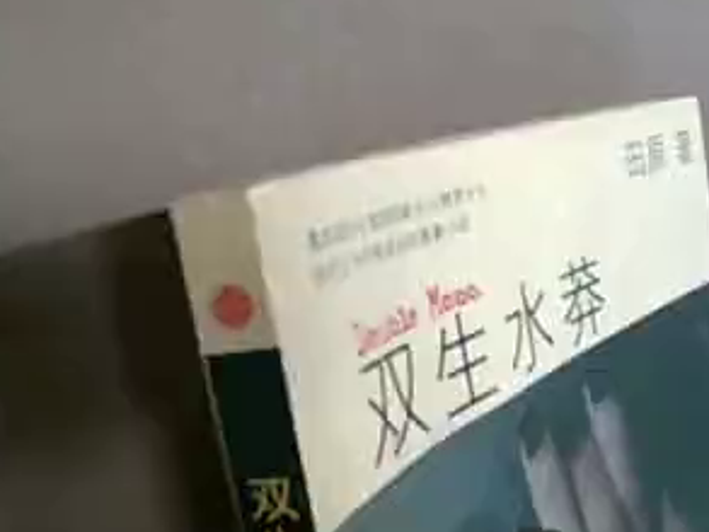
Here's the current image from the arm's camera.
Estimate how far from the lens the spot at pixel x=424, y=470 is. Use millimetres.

139 mm.

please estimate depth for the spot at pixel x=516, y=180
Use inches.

6.3 in.

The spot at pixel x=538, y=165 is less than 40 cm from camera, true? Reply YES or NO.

YES.

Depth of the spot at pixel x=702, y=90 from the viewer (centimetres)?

26.8 cm.

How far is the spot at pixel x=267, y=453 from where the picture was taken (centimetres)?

12.0 cm.

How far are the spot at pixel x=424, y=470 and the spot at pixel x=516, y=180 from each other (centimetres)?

5.2 cm.

